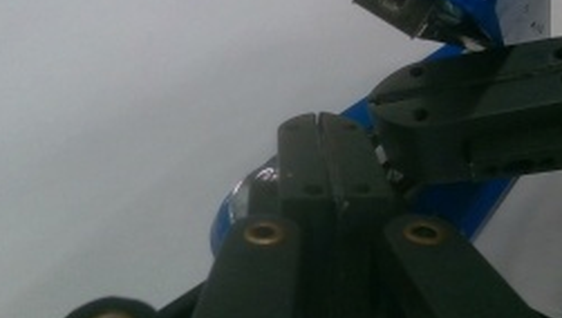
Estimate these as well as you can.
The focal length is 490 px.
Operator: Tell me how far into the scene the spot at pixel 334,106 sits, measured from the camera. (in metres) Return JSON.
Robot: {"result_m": 0.179}
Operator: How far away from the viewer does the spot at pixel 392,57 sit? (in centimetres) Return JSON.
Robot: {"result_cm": 19.8}
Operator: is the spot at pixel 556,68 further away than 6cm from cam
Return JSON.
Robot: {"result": true}
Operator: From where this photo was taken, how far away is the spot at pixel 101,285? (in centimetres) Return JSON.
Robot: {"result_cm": 13.1}
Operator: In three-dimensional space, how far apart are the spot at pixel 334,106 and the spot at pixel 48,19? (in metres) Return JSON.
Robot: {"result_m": 0.121}
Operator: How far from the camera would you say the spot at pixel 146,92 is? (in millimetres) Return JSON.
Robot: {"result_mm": 174}
